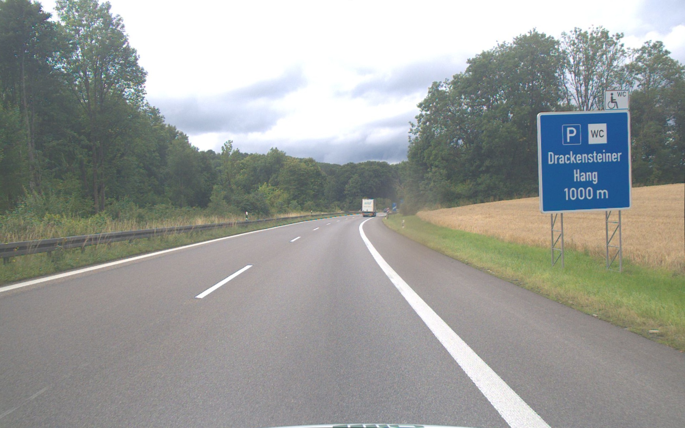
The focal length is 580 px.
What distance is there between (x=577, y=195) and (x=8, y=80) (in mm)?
51281

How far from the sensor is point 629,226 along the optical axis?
29007 millimetres

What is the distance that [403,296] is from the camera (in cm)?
1060

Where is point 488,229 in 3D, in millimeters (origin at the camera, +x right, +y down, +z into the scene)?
(9615, 1250, 39441)

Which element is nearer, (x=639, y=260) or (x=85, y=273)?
(x=85, y=273)

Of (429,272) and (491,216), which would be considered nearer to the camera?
(429,272)

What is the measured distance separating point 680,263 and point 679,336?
37.9 feet

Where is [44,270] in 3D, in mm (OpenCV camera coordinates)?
(-7042, 1337, 13354)

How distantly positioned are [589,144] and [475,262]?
16.8 feet

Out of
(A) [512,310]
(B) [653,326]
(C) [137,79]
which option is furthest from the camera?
(C) [137,79]

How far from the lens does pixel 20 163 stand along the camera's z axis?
39053 mm

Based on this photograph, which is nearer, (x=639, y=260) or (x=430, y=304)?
(x=430, y=304)

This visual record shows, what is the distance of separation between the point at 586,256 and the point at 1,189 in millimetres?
40080

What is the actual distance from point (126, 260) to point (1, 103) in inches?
1095

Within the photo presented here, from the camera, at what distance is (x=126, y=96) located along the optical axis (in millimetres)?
59433

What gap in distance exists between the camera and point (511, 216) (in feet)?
160

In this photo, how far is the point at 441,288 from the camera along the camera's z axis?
38.6 feet

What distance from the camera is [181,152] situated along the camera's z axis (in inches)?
3147

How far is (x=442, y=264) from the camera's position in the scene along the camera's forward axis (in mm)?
17355

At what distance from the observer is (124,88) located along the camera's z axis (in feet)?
199

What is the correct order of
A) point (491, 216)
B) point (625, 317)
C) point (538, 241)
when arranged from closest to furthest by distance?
1. point (625, 317)
2. point (538, 241)
3. point (491, 216)

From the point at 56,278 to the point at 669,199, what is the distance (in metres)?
42.1

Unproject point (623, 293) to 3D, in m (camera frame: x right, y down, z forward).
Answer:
(4.72, 1.35, 9.87)
